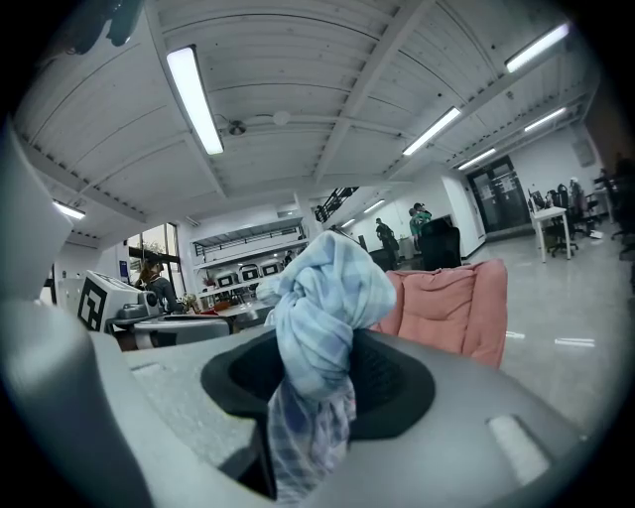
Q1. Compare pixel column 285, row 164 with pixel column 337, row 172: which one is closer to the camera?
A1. pixel column 285, row 164

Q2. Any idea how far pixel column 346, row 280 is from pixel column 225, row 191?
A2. 3.32 meters

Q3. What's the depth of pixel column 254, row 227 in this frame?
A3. 2.32 meters

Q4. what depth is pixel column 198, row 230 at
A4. 3.33 meters

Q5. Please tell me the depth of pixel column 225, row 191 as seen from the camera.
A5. 2.54 meters

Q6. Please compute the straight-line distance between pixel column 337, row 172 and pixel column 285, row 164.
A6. 1.31 meters

